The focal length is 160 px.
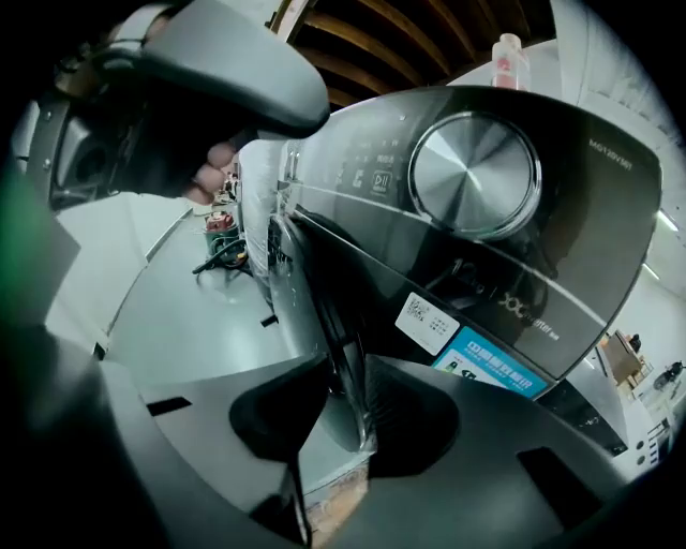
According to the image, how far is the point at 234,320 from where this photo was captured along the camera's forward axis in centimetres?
87.0

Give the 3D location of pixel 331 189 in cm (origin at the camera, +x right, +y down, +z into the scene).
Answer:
(-1.6, -9.5, 16.3)

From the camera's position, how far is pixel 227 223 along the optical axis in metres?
1.178

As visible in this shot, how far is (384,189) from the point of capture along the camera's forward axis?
0.365 ft

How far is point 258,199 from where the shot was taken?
2.278 feet

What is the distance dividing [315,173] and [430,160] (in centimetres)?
16.0

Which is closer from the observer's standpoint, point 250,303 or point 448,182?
point 448,182

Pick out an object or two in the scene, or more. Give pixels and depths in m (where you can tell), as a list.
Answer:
- white label (426,321): 0.104 m
- blue label (494,367)
- door (321,296)
- washing machine (579,248)

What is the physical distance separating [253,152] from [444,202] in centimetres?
97.7

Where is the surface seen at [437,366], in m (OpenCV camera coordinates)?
(0.067, 0.066, 0.102)

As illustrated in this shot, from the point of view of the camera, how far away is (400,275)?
0.116 meters

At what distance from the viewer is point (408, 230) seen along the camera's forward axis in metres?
0.103

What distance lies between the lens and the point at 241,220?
4.925 feet

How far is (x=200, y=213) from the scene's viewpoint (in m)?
2.717

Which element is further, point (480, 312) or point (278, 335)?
point (278, 335)

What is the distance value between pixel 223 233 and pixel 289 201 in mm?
1276

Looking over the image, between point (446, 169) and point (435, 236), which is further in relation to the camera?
point (435, 236)

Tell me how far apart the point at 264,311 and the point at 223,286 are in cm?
46.9
